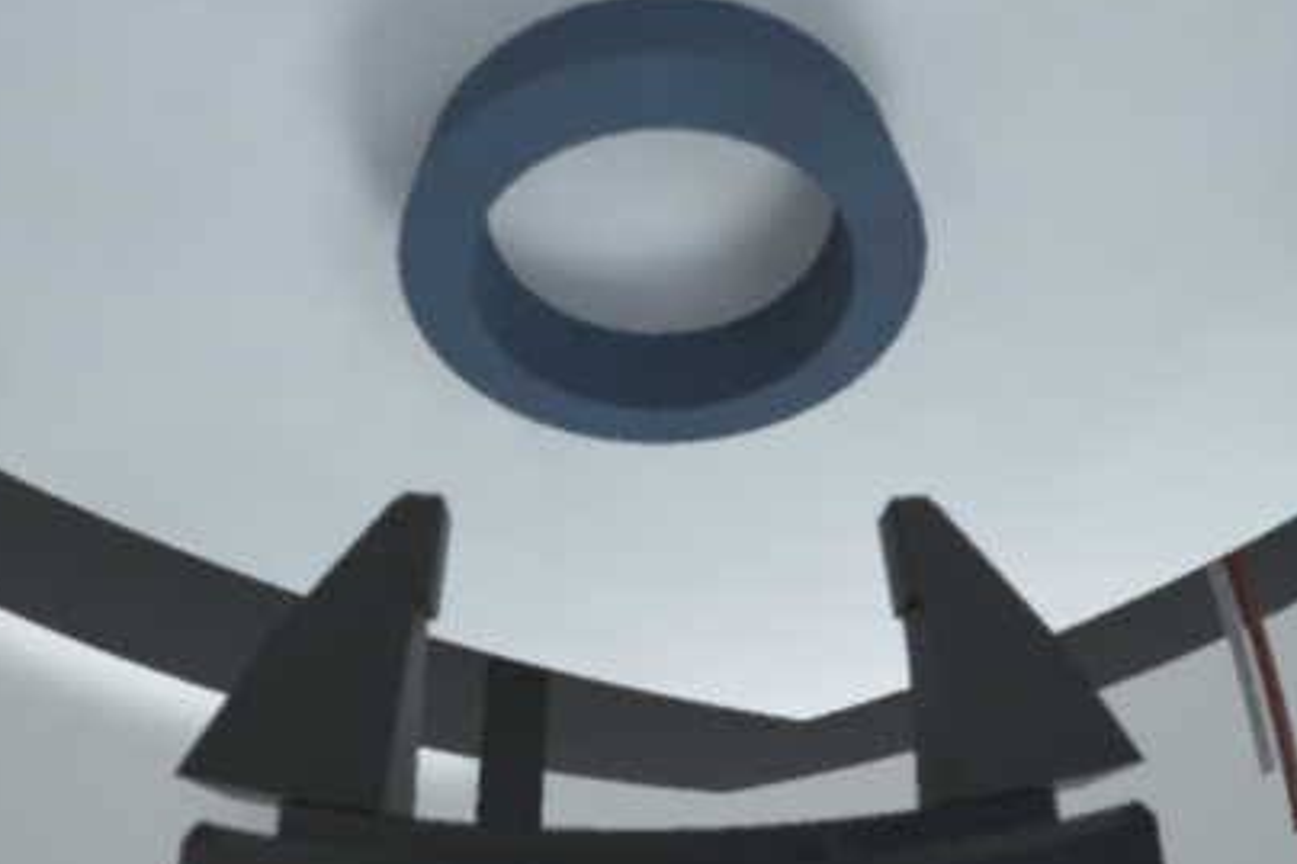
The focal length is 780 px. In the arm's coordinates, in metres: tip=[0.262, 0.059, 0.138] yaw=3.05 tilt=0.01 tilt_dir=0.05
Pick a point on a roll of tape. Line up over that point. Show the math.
Roll of tape: pixel (659, 88)
Going straight down, the gripper lands at: (662, 230)
Offset right in the picture ≈ -0.004 m
Offset up in the picture ≈ 0.050 m
Picture right, in the arm's axes = (cos(yaw), sin(yaw)) = (cos(3.05), sin(3.05)) = (-0.996, 0.091)
Picture up, in the arm's axes = (-sin(yaw), cos(yaw)) = (-0.091, -0.996)
Move = offset right × picture right + offset up × picture up = -0.004 × (-0.996, 0.091) + 0.050 × (-0.091, -0.996) = (-0.001, -0.050) m
Target = tip + move = (0.262, 0.059) + (-0.001, -0.050) = (0.261, 0.009) m
Length of the move = √((-0.001)² + (-0.050)²) = 0.050 m
Lined up before the move (within 0.02 m)? 0.050 ≥ 0.02, so no
